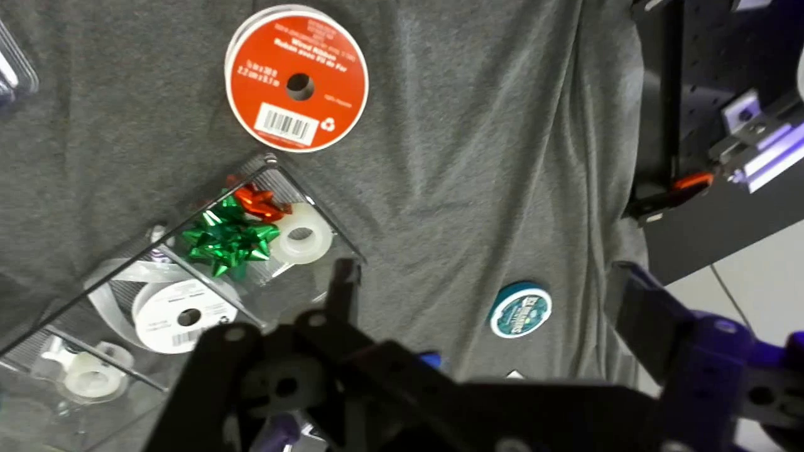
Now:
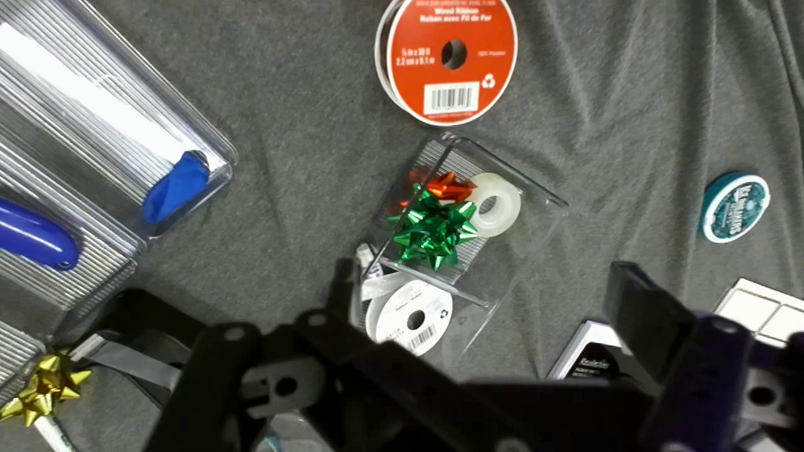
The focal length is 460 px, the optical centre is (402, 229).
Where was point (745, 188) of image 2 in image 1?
[532, 298]
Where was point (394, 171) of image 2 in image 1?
[216, 168]
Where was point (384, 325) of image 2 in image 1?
[148, 313]
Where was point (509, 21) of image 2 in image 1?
[363, 80]
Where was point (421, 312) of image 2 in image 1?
[197, 312]
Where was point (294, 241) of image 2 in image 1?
[80, 196]
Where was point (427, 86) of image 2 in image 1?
[264, 105]
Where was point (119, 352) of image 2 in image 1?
out of view
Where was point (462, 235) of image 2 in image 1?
[255, 253]
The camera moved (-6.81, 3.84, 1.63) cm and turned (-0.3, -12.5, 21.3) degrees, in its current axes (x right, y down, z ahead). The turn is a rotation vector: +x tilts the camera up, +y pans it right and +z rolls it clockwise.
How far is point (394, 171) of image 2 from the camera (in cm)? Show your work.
Match in image 1: (216, 168)
Lens distortion: small
With the camera's turn undone = (216, 168) rotated by (0.3, 12.5, -21.3) degrees = (314, 219)
Disparity in x = 314 - 394 = -80 px
Pixels from centre = 314 - 402 = -88 px
Depth = (focal length × move right - pixels from centre × move ahead) / disparity = (460 × (-6.81) - (-88) × 1.63) / (-80) = (-3132.6 - (-143.44)) / (-80) = -2989.16 / (-80) = 37.4 cm
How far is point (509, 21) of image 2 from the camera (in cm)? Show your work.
Match in image 1: (363, 80)
Lens distortion: small
With the camera's turn undone = (363, 80) rotated by (0.3, 12.5, -21.3) degrees = (410, 84)
Disparity in x = 410 - 509 = -99 px
Pixels from centre = 410 - 402 = 8 px
Depth = (focal length × move right - pixels from centre × move ahead) / disparity = (460 × (-6.81) - 8 × 1.63) / (-99) = (-3132.6 - 13.04) / (-99) = -3145.64 / (-99) = 31.8 cm
